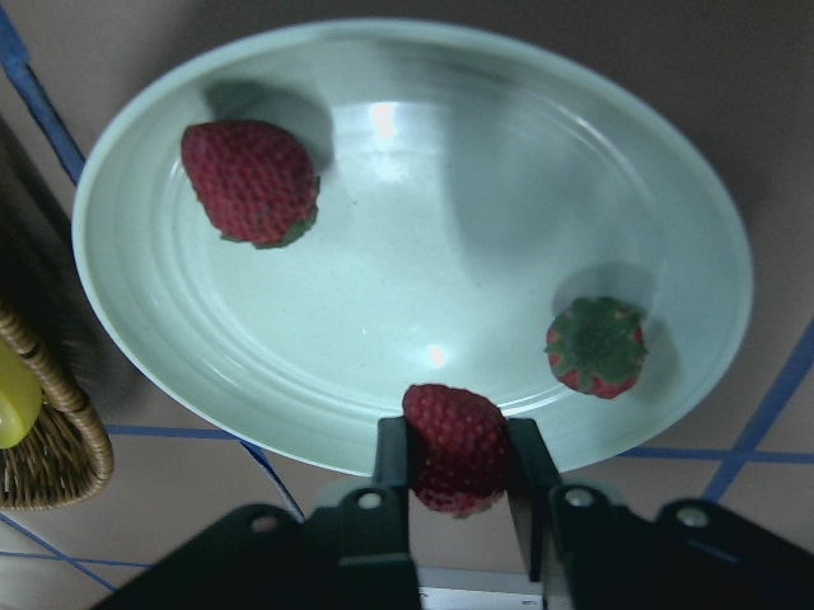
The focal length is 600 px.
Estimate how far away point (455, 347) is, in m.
0.22
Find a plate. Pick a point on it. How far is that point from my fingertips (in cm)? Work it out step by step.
Where the fingertips would meet: pixel (459, 448), depth ~ 15.9 cm
Plate: pixel (501, 184), depth ~ 16.1 cm
Forward = object depth - fingertip depth = 16.1 - 15.9 = 0.2 cm
Right of the fingertips ~ 1.1 cm
Down from the fingertips ~ -7.1 cm
Distance = sqrt(forward**2 + right**2 + down**2) = sqrt(0.2**2 + 1.1**2 + (-7.1)**2) = 7.2 cm
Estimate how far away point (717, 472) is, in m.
0.28
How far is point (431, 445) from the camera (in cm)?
14.5
